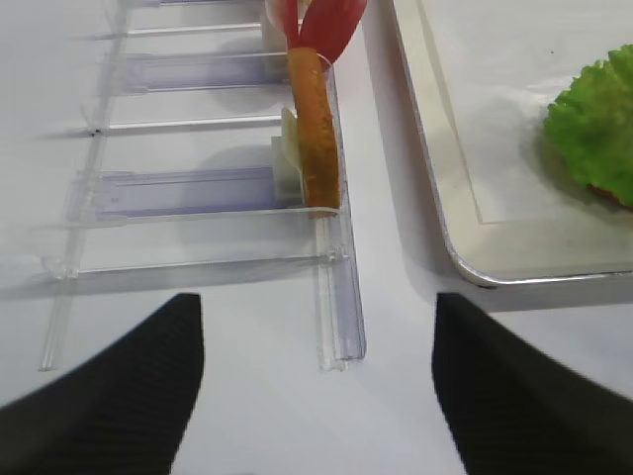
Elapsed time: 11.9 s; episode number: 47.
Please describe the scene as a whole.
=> A transparent rack with several dividers stands on a pale surface, with a brown item and red items placed along its right side. To its right is a shallow, light-coloured tray containing a ruffled, leafy green item. Two dark, blurred gripper fingertips appear near the bottom of the view.
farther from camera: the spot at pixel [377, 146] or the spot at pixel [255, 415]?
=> Of the spot at pixel [377, 146] and the spot at pixel [255, 415], the camera is farther from the spot at pixel [377, 146].
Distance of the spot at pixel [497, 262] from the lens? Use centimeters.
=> The distance from the camera to the spot at pixel [497, 262] is 27.9 cm.
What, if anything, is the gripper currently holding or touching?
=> Nothing.
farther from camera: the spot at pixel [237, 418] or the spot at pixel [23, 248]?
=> In terms of distance to the camera, between the spot at pixel [237, 418] and the spot at pixel [23, 248] the larger belongs to the spot at pixel [23, 248].
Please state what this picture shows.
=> The picture shows a clear rack holding brown and red items beside a light-coloured tray with a leafy green item, all on a pale surface.
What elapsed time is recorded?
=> 11.9 s
